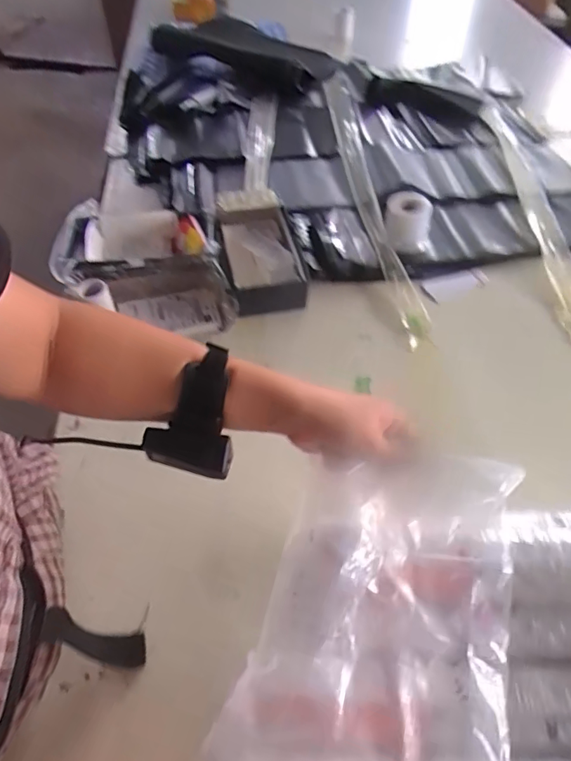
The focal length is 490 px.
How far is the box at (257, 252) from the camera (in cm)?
75.8
